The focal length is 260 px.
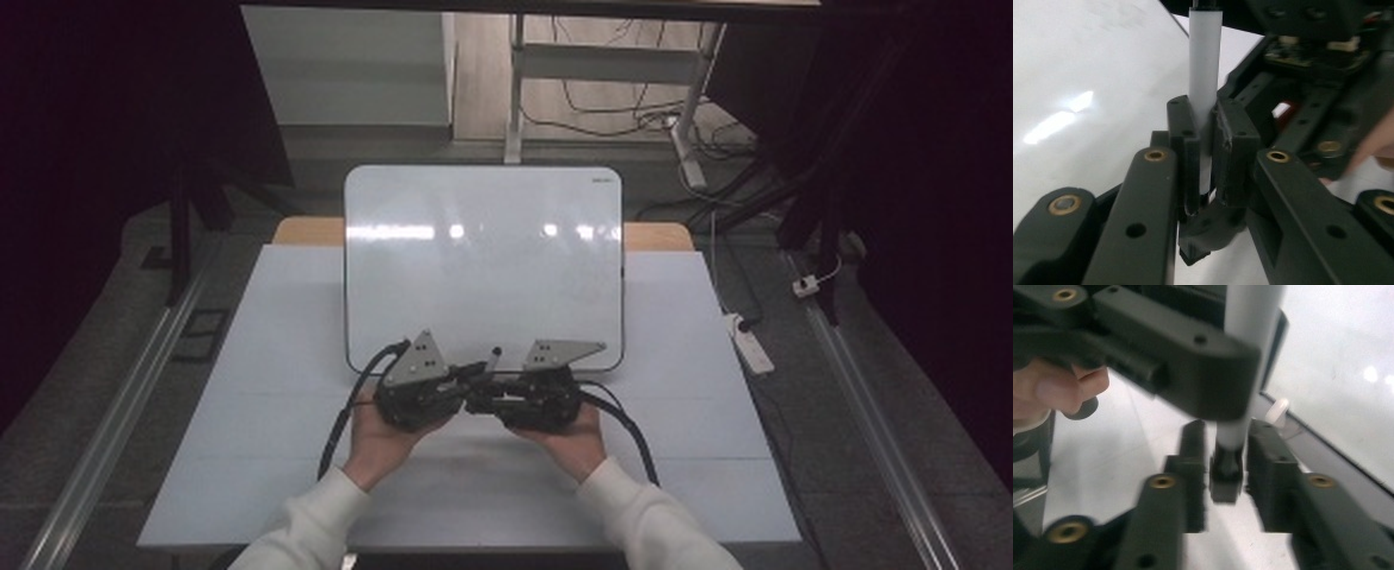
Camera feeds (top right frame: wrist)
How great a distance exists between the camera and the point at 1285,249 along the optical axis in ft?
0.209

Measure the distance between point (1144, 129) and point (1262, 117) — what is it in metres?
0.119

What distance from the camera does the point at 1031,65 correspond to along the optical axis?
18.2 centimetres

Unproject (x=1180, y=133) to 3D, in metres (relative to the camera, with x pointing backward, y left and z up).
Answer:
(-0.087, 0.008, 0.003)

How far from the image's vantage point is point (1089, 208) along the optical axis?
61 millimetres

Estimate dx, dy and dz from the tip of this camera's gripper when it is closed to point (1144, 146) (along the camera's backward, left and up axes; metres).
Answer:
(-0.116, 0.049, -0.008)

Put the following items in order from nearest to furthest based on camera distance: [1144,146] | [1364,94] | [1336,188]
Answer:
[1364,94] → [1144,146] → [1336,188]

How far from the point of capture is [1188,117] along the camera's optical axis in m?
0.097

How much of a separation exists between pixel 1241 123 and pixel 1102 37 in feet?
0.635

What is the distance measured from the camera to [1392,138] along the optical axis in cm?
13.8

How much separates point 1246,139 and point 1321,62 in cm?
7.3

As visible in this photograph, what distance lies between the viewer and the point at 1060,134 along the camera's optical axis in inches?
7.17

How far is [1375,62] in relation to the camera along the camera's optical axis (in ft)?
0.394

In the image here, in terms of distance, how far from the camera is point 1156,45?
267 millimetres

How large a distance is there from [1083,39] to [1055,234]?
20.9 cm

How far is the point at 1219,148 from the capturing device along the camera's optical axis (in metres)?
0.100

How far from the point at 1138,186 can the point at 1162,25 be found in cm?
26.0

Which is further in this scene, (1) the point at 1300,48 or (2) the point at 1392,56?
(1) the point at 1300,48

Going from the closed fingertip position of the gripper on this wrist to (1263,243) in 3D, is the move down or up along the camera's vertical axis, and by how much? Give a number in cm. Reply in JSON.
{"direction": "down", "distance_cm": 3.5}

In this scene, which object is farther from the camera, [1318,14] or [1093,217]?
[1318,14]

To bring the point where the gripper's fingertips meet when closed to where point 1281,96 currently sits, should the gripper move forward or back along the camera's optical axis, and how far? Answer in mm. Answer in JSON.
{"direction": "forward", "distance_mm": 40}

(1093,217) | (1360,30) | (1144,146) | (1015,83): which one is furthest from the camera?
(1144,146)

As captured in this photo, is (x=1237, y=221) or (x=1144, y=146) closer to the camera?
(x=1237, y=221)

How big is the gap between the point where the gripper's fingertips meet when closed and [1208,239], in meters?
0.047

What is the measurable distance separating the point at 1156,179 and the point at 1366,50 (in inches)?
4.64

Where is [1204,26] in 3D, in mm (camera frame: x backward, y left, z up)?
(-92, 0, 41)

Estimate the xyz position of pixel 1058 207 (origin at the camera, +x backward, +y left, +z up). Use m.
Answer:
(-0.060, 0.035, -0.016)
